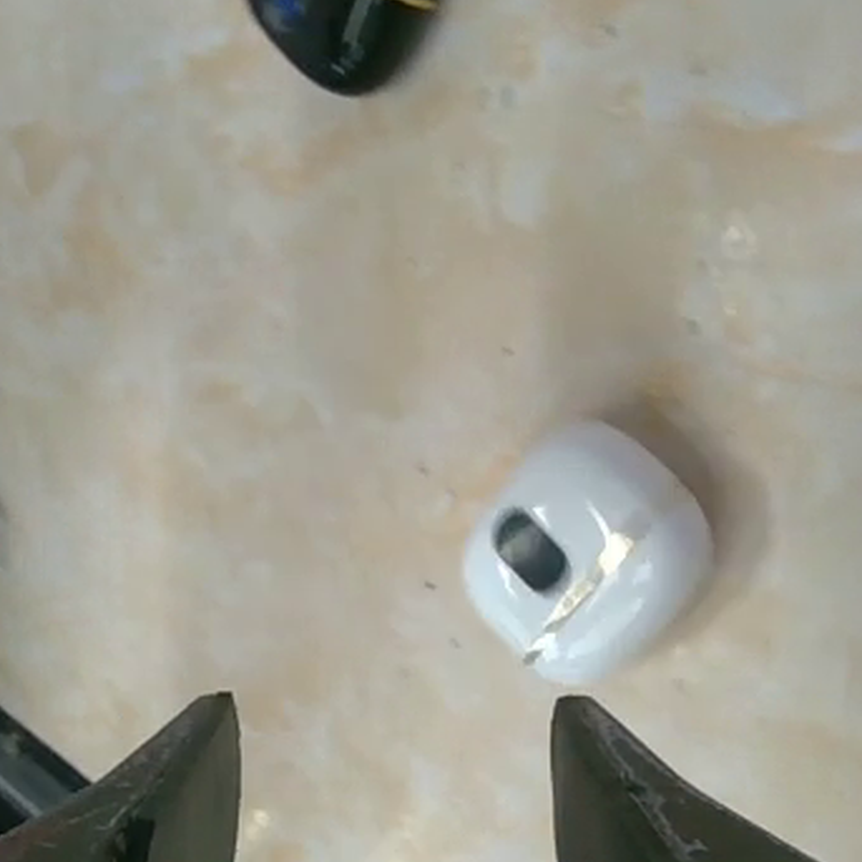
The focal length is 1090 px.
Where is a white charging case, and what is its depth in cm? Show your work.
Location: (591, 544)
Edges: (501, 637), (669, 470)
Apparent size = √((669 − 501)² + (637 − 470)²) = 237 px
True size ≈ 5.1 cm
Distance = focal length × true size / apparent size = 1090 × 5.1 / 237 = 23.5 cm
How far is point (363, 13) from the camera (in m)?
0.232
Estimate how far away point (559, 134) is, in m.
0.228
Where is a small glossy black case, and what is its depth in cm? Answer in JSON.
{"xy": [348, 6], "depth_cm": 23.3}
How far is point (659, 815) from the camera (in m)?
0.099
